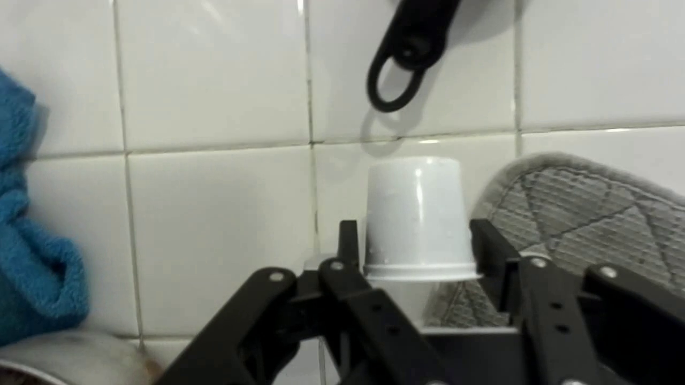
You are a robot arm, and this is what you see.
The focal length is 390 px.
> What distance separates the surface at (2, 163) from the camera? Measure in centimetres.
22.2 cm
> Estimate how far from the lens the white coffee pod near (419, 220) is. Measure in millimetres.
159 mm
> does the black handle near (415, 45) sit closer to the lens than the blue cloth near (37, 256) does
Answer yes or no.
Yes
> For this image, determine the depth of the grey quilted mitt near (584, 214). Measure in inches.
7.9 in
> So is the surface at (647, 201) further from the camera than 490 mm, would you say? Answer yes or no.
No
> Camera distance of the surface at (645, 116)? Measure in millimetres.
201 mm
